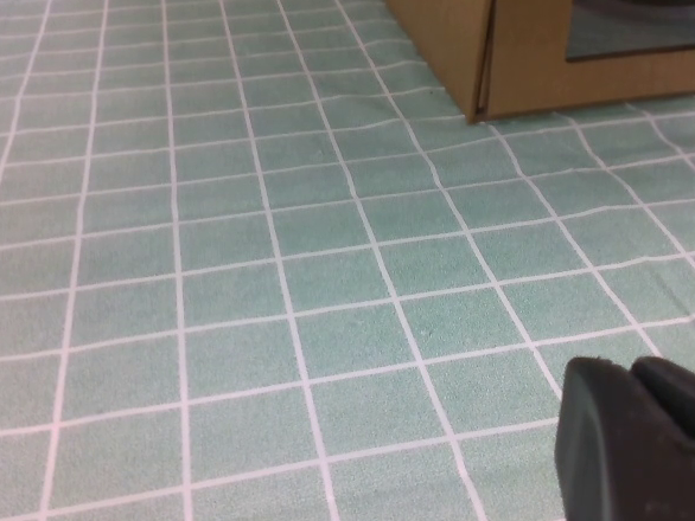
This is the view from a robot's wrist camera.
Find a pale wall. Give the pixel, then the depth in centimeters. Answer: I can't tell, because I don't see any pale wall.
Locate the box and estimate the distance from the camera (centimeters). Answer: (479, 38), 41.1 centimeters
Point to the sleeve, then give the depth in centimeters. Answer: This image doesn't seem to have a sleeve in it.
